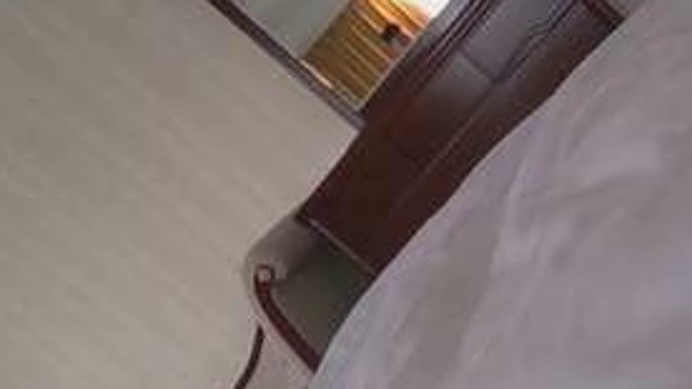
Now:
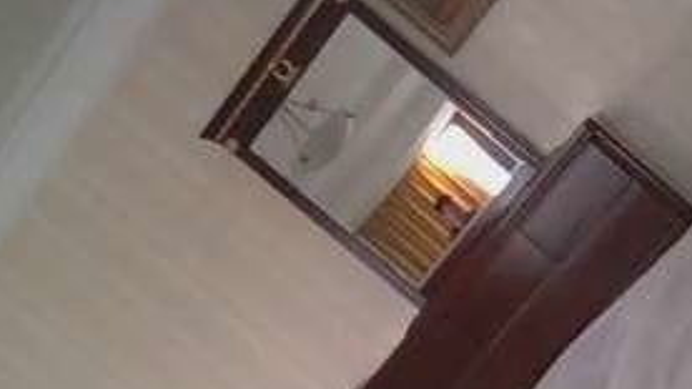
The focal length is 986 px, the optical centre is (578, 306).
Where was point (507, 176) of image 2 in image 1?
out of view
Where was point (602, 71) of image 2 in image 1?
out of view
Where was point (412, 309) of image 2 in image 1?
[351, 131]
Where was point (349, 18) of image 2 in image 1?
out of view
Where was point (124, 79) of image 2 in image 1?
out of view
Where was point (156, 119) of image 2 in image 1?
out of view
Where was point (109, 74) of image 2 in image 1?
out of view
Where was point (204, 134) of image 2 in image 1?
out of view
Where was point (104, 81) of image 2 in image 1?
out of view
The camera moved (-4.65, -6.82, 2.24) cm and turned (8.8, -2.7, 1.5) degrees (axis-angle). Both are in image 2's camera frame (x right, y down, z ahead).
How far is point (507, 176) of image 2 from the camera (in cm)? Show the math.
Same point in image 1: out of view, so can't triangulate
Depth ≈ 342.3 cm
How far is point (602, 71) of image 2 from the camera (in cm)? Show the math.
Same point in image 1: out of view, so can't triangulate
Depth ≈ 335.2 cm
